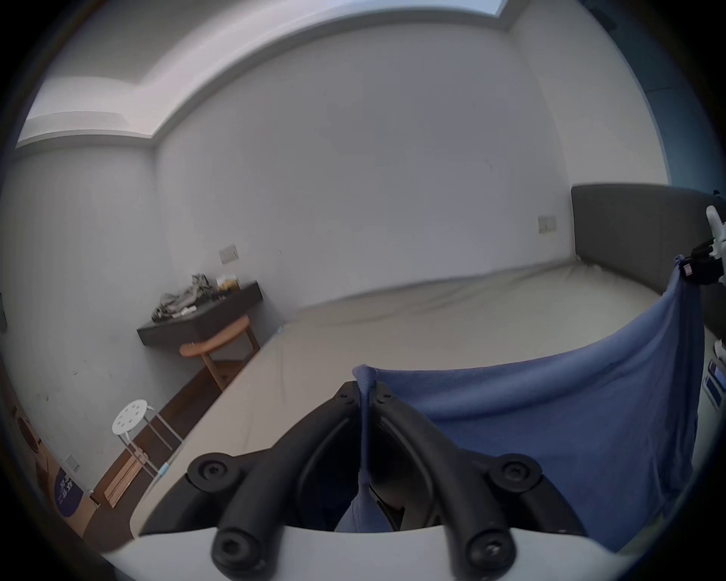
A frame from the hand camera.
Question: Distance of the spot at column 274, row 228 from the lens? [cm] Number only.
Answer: 126.2

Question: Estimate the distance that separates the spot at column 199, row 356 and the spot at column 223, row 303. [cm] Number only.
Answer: 36.0

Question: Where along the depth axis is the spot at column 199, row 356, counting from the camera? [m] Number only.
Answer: 0.781

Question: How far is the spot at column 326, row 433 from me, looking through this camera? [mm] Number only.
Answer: 68

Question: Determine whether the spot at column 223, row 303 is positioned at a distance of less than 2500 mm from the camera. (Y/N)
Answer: Y

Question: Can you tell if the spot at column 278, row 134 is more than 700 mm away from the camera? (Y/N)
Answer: Y

